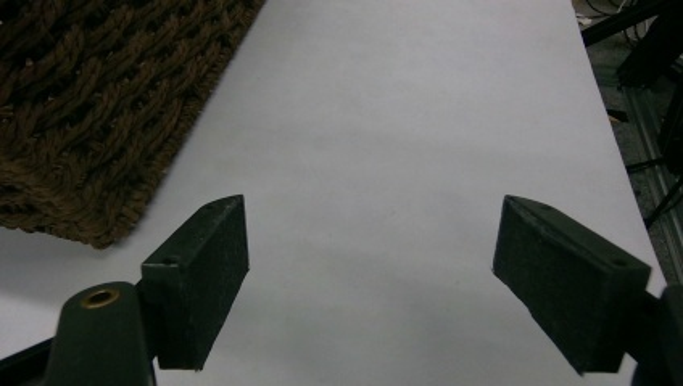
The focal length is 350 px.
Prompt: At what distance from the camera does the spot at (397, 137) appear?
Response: About 17.0 cm.

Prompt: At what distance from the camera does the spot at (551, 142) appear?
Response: About 16.9 cm.

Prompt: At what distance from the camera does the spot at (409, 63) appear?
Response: About 20.1 cm.

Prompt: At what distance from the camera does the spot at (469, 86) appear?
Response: About 19.1 cm.

